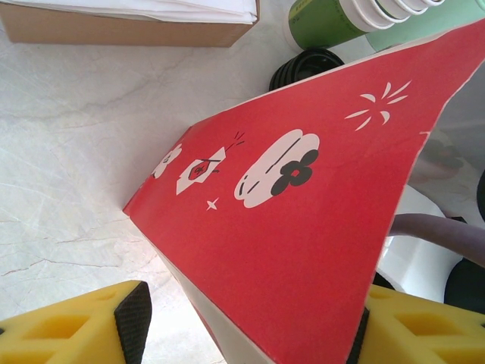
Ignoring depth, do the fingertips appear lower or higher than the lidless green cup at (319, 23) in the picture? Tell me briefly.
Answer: In the picture, the fingertips appear lower than the lidless green cup at (319, 23).
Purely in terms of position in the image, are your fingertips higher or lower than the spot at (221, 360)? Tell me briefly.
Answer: The fingertips are higher in the image.
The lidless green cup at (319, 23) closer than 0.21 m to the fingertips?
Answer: no
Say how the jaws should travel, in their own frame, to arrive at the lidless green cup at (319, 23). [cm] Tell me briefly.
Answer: It's 8.8 cm right, 8.8 cm up and 29.6 cm forward.
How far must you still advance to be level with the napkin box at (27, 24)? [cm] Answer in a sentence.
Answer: The napkin box at (27, 24) lies ahead of the gripper tips, along the gripper axis, by 17.5 cm.
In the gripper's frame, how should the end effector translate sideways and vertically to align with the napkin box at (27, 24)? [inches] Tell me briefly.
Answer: It's 6.0 in left and 3.2 in up.
